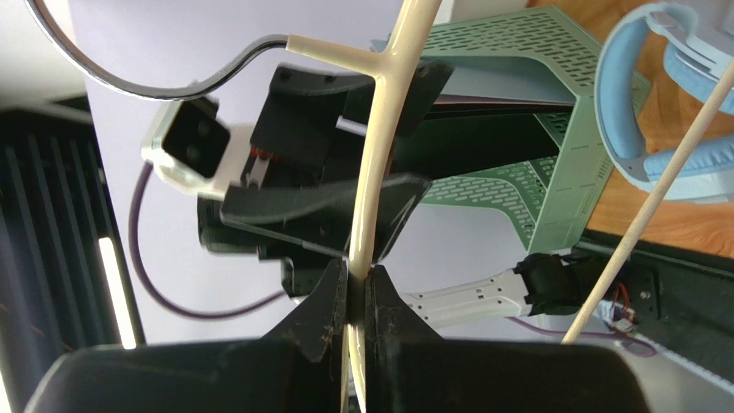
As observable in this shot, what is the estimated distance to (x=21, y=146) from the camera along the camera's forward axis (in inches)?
73.80

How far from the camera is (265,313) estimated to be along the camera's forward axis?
90.8 cm

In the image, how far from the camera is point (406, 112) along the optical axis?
24.6cm

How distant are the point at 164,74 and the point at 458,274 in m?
0.795

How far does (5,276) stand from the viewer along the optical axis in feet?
5.334

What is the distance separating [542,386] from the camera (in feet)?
0.102

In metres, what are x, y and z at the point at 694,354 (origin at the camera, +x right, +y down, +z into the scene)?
(0.393, 0.178, 0.469)

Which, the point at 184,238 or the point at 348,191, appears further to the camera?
the point at 184,238

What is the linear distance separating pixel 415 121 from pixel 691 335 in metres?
0.467

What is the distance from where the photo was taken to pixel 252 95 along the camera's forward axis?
872mm

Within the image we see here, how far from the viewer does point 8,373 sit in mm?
1548

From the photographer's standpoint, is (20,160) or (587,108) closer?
(587,108)

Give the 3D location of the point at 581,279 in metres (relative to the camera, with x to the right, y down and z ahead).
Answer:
(0.321, 0.110, 0.587)

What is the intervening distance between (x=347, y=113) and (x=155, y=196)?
769 mm

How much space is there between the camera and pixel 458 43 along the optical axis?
0.589 m

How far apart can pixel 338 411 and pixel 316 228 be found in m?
0.175

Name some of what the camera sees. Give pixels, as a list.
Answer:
- grey hook (161, 93)

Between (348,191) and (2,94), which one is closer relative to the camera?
(348,191)
